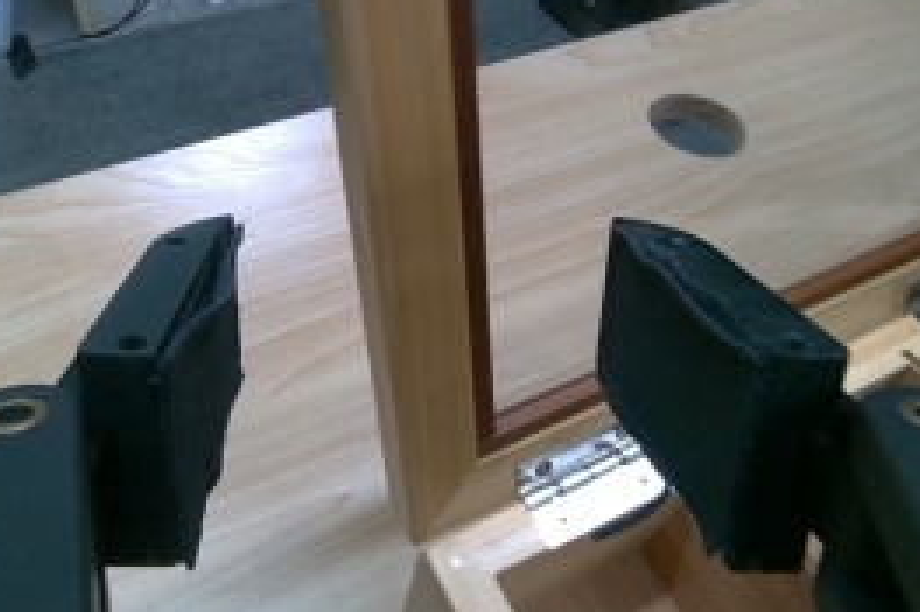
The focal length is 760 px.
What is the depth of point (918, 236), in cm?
21.9
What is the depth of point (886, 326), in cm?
21.8
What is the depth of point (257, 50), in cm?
155.1
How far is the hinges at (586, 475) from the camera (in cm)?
17.5
